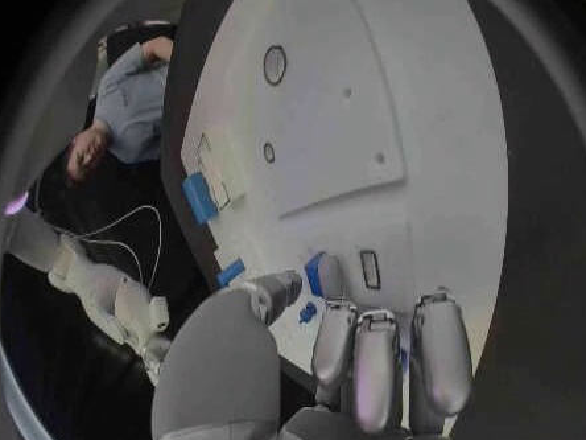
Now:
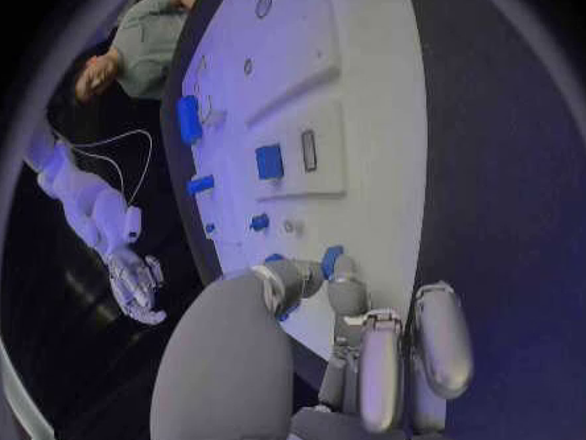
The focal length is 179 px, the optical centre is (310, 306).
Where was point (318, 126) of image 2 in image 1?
[381, 245]
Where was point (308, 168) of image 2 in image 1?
[369, 286]
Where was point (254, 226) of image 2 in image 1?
[303, 320]
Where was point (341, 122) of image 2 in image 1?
[408, 243]
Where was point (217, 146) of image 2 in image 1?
[241, 229]
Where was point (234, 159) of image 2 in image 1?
[267, 248]
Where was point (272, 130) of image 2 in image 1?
[318, 233]
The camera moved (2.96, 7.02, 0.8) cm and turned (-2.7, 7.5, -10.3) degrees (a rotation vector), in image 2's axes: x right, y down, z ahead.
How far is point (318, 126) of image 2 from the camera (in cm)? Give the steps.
Same point in image 1: (381, 245)
Lens distortion: too large to triangulate
Depth ≈ 9.8 cm
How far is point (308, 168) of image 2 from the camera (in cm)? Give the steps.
Same point in image 1: (369, 286)
Lens distortion: too large to triangulate
Depth ≈ 11.8 cm
